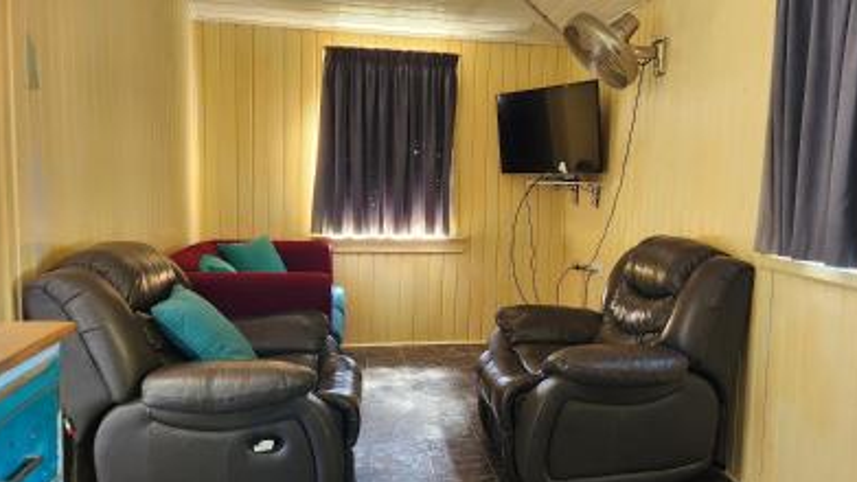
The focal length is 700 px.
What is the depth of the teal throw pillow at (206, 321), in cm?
249.6
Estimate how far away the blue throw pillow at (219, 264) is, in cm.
348.1
